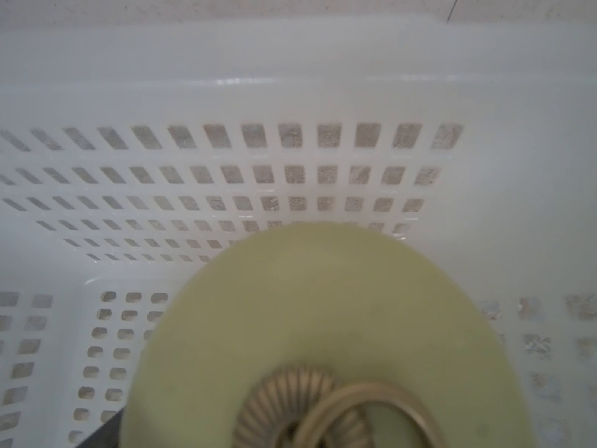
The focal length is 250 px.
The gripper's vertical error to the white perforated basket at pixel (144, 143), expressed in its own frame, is 77 millimeters up.
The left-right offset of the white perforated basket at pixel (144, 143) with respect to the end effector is 48 millimeters to the left.
